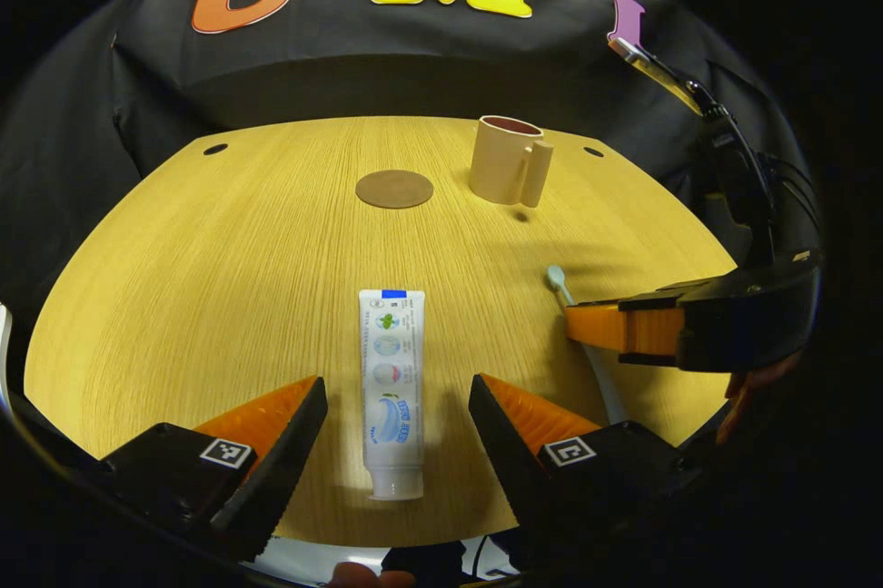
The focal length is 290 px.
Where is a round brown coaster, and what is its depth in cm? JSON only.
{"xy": [393, 190], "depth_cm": 31.1}
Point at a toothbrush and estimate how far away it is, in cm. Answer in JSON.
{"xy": [616, 412], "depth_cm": 14.0}
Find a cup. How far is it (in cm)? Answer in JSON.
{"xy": [510, 151], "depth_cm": 25.0}
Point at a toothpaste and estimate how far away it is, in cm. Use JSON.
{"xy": [381, 448], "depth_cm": 12.0}
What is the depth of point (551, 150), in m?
0.220
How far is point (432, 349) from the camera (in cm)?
18.4
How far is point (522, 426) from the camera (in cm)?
9.2
